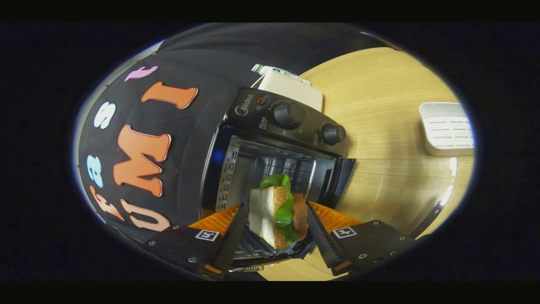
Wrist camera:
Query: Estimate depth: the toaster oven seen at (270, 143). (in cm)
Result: Somewhere near 14.5 centimeters.
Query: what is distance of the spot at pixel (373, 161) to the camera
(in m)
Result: Around 0.155 meters.
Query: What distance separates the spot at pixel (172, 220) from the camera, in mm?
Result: Depth: 455 millimeters.
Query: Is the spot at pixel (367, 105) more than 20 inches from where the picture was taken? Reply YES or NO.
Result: NO.
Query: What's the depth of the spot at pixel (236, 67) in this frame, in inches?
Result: 20.8 inches, roughly.
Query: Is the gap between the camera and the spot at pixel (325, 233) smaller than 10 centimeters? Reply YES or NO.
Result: YES.
